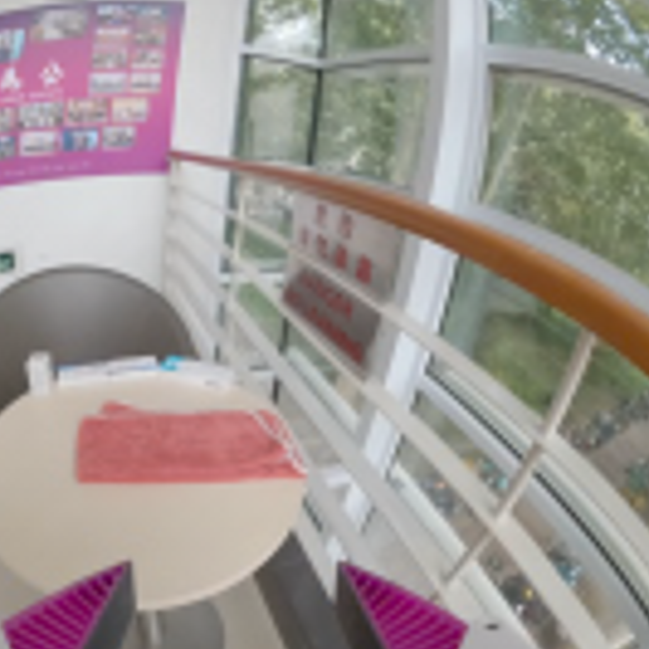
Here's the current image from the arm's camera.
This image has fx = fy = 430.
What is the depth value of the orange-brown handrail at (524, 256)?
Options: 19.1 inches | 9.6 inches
19.1 inches
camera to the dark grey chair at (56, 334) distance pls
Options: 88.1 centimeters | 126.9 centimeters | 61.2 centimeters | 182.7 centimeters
126.9 centimeters
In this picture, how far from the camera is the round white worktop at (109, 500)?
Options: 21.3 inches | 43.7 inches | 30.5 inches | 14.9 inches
21.3 inches
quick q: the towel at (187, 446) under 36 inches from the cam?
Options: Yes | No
Yes
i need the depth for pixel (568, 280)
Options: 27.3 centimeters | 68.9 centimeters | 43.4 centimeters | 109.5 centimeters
43.4 centimeters
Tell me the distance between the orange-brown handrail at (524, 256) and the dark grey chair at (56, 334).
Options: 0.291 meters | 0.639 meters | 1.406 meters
1.406 meters
